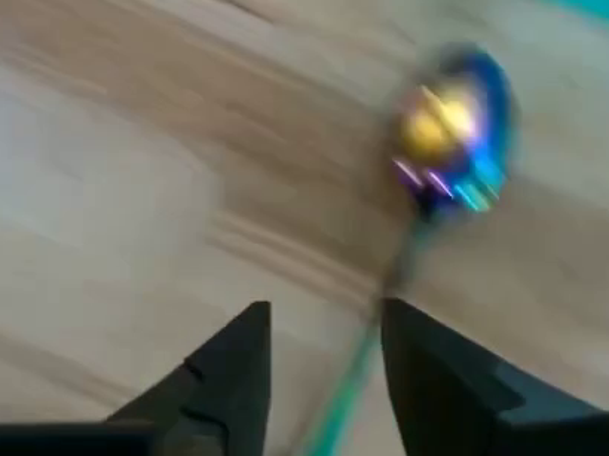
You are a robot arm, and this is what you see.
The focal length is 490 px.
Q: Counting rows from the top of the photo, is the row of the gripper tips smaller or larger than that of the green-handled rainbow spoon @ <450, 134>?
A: larger
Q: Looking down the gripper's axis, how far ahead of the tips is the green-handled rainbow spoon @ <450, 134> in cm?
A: 5.4 cm
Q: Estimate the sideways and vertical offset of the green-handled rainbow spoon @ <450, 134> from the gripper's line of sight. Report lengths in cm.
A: right: 4.1 cm / up: 3.4 cm
